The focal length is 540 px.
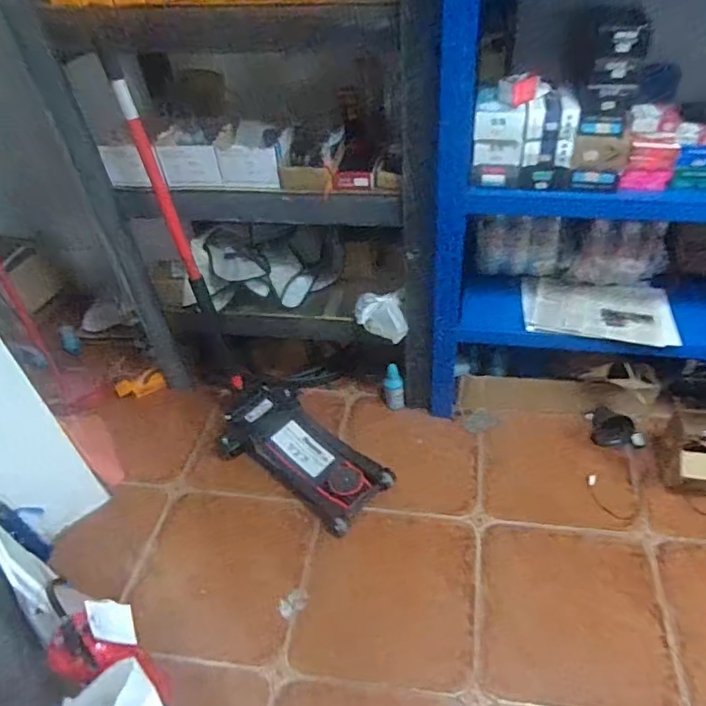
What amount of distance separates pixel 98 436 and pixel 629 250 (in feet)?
5.941

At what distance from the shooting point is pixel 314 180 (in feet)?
4.806

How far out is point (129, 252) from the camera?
1765 millimetres

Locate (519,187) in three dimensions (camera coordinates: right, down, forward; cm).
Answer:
(41.4, -40.9, 131.7)

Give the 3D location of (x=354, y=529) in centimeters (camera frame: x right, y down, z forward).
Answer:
(0.6, 52.2, 157.0)

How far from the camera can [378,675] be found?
4.285 feet

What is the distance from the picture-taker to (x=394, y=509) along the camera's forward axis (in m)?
1.611

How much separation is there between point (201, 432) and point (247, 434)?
287mm

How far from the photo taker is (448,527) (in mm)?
1569

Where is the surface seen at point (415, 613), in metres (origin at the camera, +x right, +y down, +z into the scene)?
(0.172, 0.704, 1.413)

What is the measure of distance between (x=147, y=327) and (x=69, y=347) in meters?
0.654

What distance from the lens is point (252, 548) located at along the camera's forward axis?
1563 mm

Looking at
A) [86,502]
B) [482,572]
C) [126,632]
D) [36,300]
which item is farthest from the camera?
[36,300]

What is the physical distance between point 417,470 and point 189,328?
940 mm

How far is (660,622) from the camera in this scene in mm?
1288

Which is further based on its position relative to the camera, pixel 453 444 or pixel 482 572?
pixel 453 444

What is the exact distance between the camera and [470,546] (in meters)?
1.523

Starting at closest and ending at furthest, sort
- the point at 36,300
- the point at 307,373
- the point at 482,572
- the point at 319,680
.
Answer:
the point at 319,680 → the point at 482,572 → the point at 307,373 → the point at 36,300

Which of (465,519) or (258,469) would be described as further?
(258,469)

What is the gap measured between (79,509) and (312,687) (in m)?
0.899

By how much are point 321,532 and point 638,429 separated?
41.56 inches

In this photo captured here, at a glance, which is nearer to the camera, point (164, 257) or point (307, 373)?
point (164, 257)

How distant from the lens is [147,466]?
1807 mm
